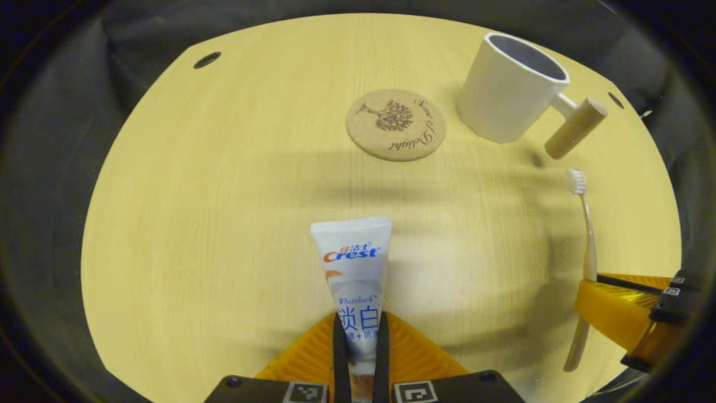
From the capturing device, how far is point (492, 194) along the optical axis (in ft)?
0.67

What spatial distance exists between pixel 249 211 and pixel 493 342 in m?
0.26

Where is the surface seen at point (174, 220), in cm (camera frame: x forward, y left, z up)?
(19.8, 18.9, -1.9)

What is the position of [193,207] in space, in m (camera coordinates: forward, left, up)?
(0.203, 0.164, -0.004)

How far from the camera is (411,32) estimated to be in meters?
0.29

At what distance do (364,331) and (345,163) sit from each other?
0.524 feet

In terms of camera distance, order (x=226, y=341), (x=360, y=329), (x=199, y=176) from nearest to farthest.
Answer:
(x=360, y=329)
(x=226, y=341)
(x=199, y=176)

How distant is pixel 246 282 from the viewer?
0.584ft

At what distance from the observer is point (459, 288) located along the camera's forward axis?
17.4 centimetres

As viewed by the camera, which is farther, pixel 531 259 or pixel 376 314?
pixel 531 259

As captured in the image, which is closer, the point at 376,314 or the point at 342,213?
the point at 376,314

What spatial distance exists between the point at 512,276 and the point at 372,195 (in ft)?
0.50

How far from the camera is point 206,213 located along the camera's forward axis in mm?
202

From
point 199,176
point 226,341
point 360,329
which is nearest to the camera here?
point 360,329

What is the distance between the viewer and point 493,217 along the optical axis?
0.645 ft

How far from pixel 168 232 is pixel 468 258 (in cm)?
29.1

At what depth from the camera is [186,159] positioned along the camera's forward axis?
223 mm

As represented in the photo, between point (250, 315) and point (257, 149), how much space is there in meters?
0.18

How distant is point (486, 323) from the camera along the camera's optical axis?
16.0 cm

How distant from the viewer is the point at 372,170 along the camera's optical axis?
8.38 inches

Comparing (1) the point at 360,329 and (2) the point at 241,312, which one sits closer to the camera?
(1) the point at 360,329

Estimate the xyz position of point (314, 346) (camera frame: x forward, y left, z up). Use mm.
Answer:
(93, 20, -76)

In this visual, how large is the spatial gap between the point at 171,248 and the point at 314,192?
16.3 centimetres
